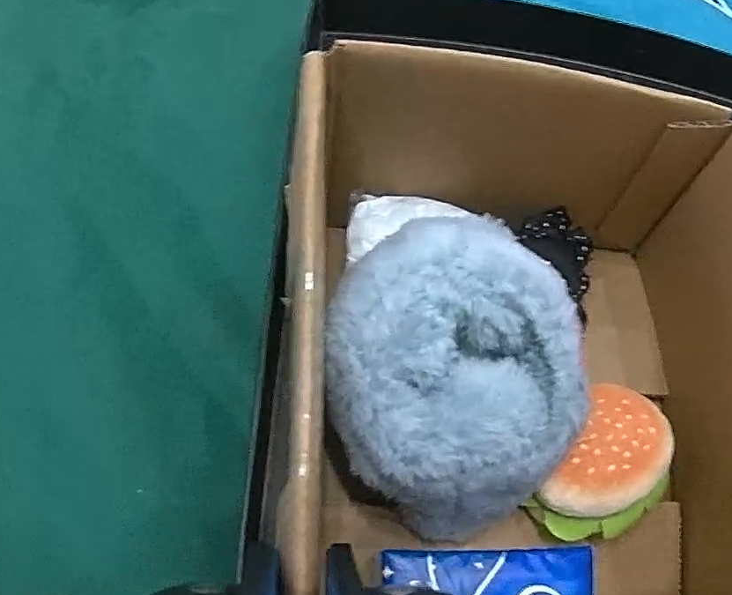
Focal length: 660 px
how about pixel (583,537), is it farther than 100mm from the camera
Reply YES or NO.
YES
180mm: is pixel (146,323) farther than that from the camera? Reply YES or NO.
YES
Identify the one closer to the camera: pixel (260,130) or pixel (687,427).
pixel (687,427)
